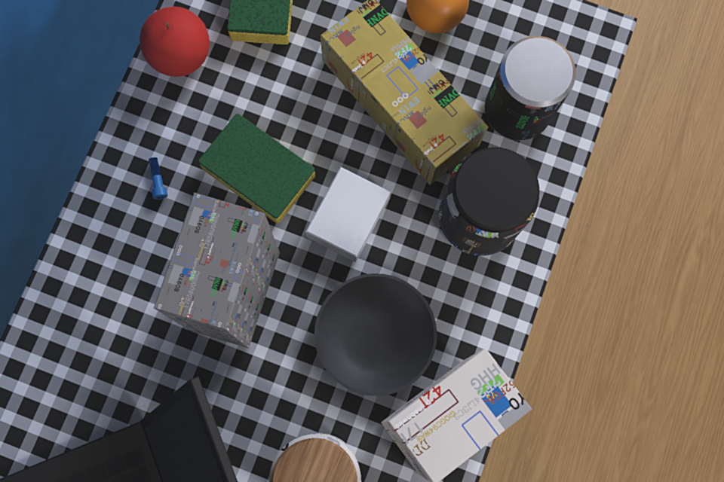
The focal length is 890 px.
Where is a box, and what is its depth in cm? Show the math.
Pixel: (456, 416)
Edge pixels: (431, 384), (480, 448)
Size in the image = sqrt((480 - 431)**2 + (448 - 384)**2) = 81 px
Actual size ~ 6.5 cm
Distance from the camera = focal length * actual size / size in the image = 890 * 6.5 / 81 = 71.4 cm
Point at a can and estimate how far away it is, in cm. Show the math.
Pixel: (529, 87)
Edge pixels: (496, 72), (561, 104)
Size in the image = sqrt((561 - 496)**2 + (104 - 72)**2) = 72 px
Actual size ~ 7.0 cm
Distance from the camera = focal length * actual size / size in the image = 890 * 7.0 / 72 = 86.5 cm
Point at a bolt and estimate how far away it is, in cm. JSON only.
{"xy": [157, 180], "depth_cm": 93.6}
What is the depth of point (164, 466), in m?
0.849
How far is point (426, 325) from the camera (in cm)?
90.4
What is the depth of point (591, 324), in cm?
160.4
